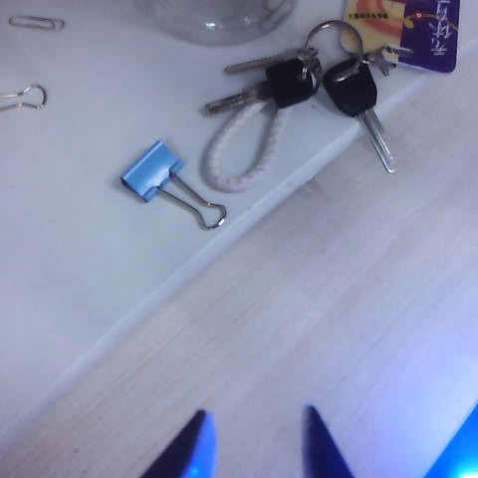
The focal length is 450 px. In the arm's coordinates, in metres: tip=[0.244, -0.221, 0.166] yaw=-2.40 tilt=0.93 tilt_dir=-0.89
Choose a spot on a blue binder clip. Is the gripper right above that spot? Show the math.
Blue binder clip: at (147, 176)
Spot straight below the gripper: (255, 434)
Error right in the image ≈ -0.057 m
Error up in the image ≈ 0.105 m
Image right, in the arm's axes = (cos(yaw), sin(yaw)) = (cos(-2.40), sin(-2.40)) = (-0.737, -0.675)
Image up, in the arm's axes = (-sin(yaw), cos(yaw)) = (0.675, -0.737)
Move = error right · image right + error up · image up = -0.057 · (-0.737, -0.675) + 0.105 · (0.675, -0.737) = (0.113, -0.039) m
Goal = tip + move = (0.244, -0.221) + (0.113, -0.039) = (0.357, -0.260) m
Distance to move = √(0.113² + (-0.039)²) = 0.120 m
Lined up (within 0.02 m)? 0.120 ≥ 0.02, so no
